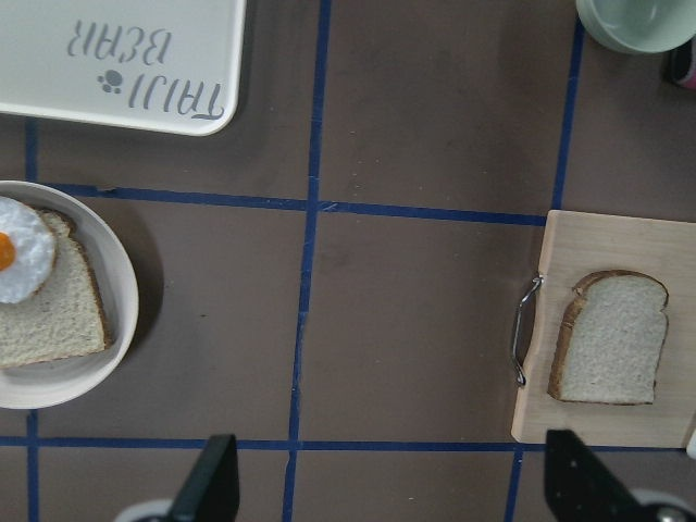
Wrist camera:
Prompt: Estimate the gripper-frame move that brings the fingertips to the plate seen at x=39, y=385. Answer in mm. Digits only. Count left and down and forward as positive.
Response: [+291, +86, +283]

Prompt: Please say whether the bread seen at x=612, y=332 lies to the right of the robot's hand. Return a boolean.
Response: true

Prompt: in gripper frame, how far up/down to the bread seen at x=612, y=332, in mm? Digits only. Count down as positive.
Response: +48

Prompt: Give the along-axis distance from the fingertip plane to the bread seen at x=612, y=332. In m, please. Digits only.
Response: 0.328

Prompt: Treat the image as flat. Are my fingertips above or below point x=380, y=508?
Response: above

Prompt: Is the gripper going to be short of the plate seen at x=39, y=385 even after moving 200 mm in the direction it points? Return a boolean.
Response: true

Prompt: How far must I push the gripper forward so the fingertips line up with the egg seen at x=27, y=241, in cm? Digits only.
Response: 26.4

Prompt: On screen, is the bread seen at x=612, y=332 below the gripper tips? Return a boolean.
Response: false

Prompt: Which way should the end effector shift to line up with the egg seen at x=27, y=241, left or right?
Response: left

